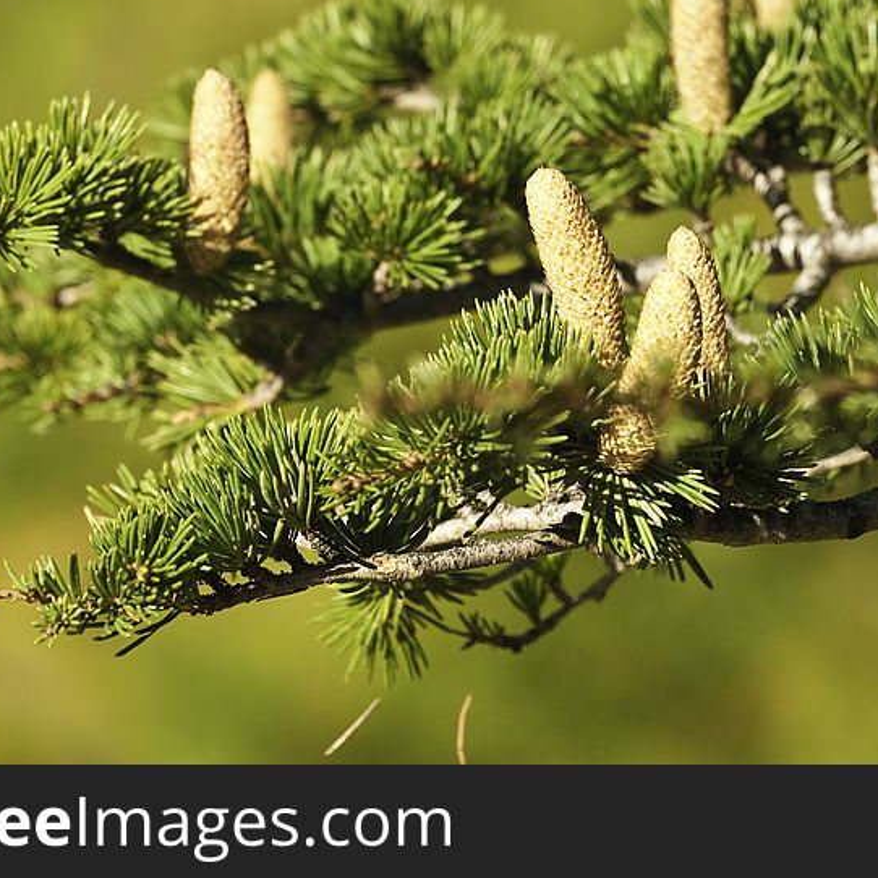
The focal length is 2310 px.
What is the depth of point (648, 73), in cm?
50.3
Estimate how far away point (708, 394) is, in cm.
37.5
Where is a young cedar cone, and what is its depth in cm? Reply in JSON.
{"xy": [698, 29], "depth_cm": 48.4}
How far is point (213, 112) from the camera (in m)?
0.455
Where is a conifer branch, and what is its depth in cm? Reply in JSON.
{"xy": [702, 528], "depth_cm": 38.9}
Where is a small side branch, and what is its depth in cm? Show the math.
Position in the image: (546, 619)
Edge pixels: (467, 645), (626, 569)
Apparent size = √((626 - 467)² + (645 - 569)²) = 176 px
Actual size ≈ 3.7 cm
Distance from the camera = focal length × actual size / apparent size = 2310 × 3.7 / 176 = 48.6 cm
